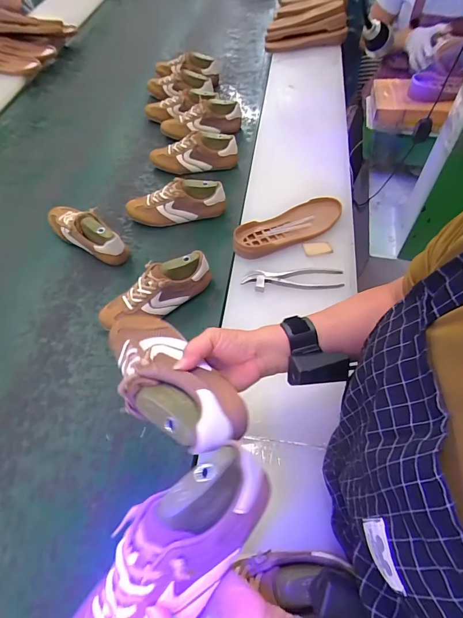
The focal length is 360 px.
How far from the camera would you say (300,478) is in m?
0.50

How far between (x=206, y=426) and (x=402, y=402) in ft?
0.57

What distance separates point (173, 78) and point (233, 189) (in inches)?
20.76

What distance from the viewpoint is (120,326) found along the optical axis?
0.49 metres

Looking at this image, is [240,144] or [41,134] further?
[41,134]

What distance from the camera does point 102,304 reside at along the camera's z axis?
756mm

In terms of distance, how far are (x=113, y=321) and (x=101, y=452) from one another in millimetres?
235

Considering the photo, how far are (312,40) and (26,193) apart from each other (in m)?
1.06

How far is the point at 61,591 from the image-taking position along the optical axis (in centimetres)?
48.7

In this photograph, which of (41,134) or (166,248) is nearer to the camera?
(166,248)

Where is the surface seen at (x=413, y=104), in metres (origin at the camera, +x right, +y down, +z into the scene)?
(0.446, -0.501, 0.881)

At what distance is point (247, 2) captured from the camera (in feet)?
5.28

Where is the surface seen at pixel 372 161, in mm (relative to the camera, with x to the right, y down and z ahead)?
(400, -419, 1022)

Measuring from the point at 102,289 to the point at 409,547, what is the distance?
0.71m

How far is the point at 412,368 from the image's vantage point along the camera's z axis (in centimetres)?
26.3

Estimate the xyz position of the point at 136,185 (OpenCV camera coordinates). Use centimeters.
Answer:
(-25.8, -33.7, 98.1)

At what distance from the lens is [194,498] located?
0.30m

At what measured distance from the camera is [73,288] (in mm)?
789

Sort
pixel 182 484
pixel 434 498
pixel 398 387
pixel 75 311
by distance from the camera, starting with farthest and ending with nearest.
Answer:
pixel 75 311
pixel 182 484
pixel 398 387
pixel 434 498

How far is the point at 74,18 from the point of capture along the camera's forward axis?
1.69 metres

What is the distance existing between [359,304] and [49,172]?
1.01 metres

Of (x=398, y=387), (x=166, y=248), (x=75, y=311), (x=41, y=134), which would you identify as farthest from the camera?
(x=41, y=134)

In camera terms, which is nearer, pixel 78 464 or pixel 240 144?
pixel 78 464
